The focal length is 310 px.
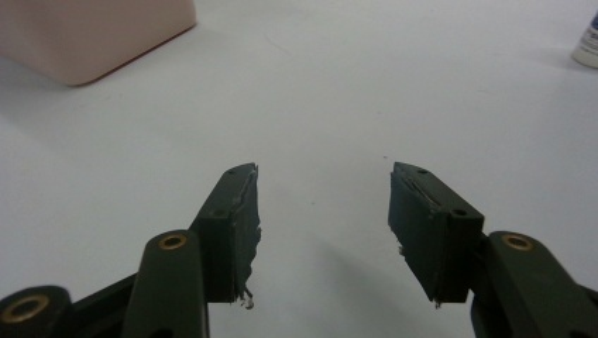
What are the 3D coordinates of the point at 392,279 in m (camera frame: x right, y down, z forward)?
(0.039, 0.046, 0.127)

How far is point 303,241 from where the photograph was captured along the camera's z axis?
0.141 m

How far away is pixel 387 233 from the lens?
141 millimetres

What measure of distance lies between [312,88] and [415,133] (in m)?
0.080

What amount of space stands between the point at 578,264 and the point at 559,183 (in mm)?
44

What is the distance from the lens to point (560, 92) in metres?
0.200

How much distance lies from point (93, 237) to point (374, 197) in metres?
0.141

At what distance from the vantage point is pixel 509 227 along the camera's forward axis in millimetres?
139

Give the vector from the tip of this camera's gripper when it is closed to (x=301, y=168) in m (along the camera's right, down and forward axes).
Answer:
(-0.007, -0.007, 0.059)

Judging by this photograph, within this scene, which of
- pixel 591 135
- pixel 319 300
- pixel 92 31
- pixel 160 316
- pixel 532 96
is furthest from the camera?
pixel 92 31

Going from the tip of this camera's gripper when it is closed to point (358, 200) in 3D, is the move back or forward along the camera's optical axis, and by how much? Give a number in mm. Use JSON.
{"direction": "forward", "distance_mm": 42}

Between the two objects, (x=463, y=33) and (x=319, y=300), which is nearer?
(x=319, y=300)

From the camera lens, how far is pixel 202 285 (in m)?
0.055

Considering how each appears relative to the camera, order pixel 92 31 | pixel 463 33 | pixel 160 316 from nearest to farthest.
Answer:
pixel 160 316 → pixel 92 31 → pixel 463 33

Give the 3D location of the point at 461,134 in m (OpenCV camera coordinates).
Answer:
(0.097, -0.020, 0.181)

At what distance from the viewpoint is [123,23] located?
243 millimetres

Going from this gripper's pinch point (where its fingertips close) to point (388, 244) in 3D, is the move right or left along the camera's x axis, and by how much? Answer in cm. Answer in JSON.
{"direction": "right", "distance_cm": 3.2}

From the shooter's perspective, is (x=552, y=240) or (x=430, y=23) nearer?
(x=552, y=240)

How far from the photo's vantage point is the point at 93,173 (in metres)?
0.180

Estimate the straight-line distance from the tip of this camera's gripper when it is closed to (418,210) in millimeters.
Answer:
39

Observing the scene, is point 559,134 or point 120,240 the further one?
point 559,134

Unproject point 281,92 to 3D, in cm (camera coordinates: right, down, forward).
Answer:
(-1.2, -5.5, 22.1)

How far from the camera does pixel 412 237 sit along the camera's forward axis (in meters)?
0.086

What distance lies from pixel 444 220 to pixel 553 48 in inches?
10.09

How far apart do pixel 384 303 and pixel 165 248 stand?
3.58 inches

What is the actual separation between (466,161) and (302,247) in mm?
102

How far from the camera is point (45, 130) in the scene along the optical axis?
21.1 cm
